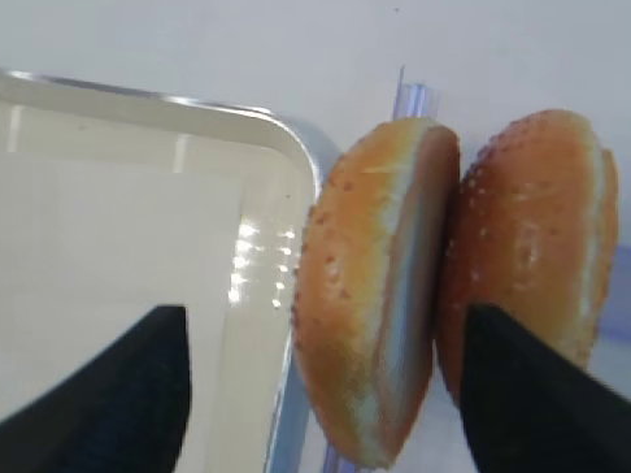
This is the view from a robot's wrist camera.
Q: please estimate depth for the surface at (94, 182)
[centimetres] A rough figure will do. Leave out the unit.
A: 26
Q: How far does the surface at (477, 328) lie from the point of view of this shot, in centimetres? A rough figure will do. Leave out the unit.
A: 11
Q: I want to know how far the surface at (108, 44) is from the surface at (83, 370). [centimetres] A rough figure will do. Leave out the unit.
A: 20
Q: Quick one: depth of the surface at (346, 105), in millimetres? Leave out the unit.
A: 249
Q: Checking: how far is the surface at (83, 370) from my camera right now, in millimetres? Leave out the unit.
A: 93
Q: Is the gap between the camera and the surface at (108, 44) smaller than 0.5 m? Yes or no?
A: yes
